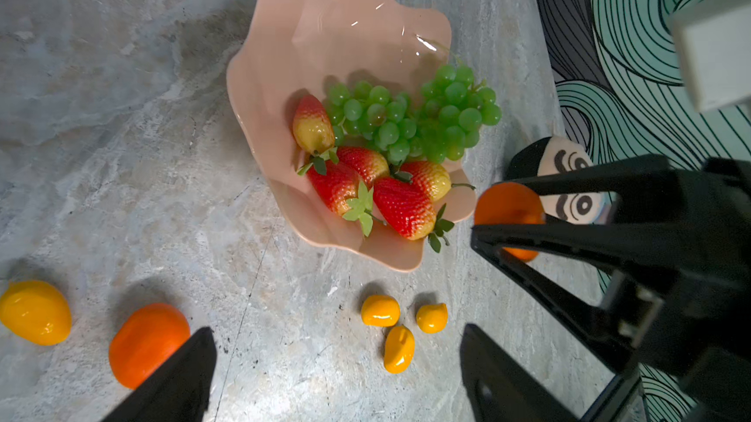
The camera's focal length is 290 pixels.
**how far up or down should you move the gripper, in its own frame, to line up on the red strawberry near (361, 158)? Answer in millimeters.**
22 mm down

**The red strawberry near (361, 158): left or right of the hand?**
right

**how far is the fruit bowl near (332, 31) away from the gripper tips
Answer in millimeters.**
about 257 mm

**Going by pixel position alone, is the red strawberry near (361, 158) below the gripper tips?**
no

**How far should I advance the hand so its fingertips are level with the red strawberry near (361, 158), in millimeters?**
about 175 mm

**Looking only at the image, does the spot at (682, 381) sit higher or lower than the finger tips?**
lower

